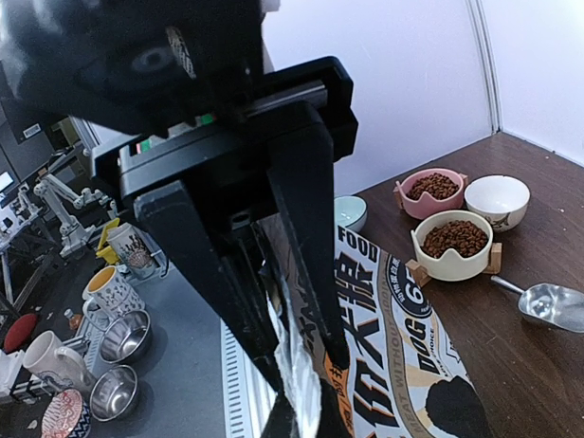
Query: Pick the nearer of the empty white bowl at (497, 199) and the cream bowl at (454, 264).
Result: The cream bowl.
Query: The point at (119, 400) or the silver scoop at (552, 305), farther from camera?
Result: The point at (119, 400).
Query: How far into the scene is the pet food at (452, 237), counting from the camera?
Result: ~17.9in.
Query: What's the spatial distance between the cream bowl at (454, 264) and the point at (461, 11)?
Result: ~27.3in.
Query: Of the point at (179, 279) and the point at (501, 299), which is a longer way from the camera?
Result: The point at (179, 279).
Query: what is distance of the point at (270, 406) to the camera
Result: ~15.0in.
